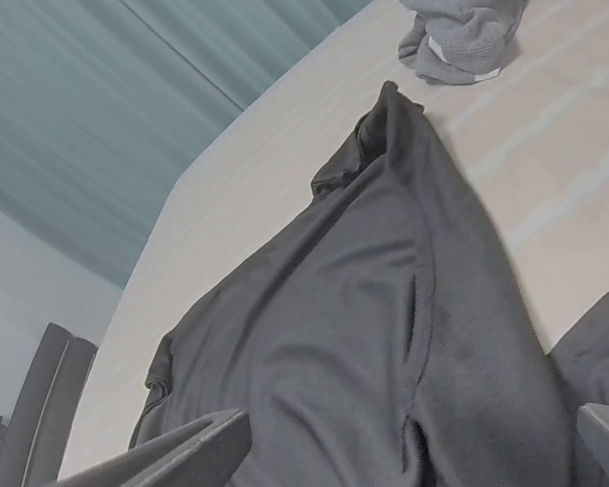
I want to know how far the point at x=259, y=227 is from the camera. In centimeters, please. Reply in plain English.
Looking through the camera, the point at x=259, y=227 is about 51.3cm away.
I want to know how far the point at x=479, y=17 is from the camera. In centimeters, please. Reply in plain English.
Looking through the camera, the point at x=479, y=17 is about 28.4cm away.
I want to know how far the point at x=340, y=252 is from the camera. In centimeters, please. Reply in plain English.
Looking through the camera, the point at x=340, y=252 is about 32.3cm away.
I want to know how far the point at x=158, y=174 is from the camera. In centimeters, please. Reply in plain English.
Looking through the camera, the point at x=158, y=174 is about 192.5cm away.
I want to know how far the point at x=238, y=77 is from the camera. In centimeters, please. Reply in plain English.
Looking through the camera, the point at x=238, y=77 is about 156.9cm away.
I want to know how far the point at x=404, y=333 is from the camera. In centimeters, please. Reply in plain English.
Looking through the camera, the point at x=404, y=333 is about 21.6cm away.
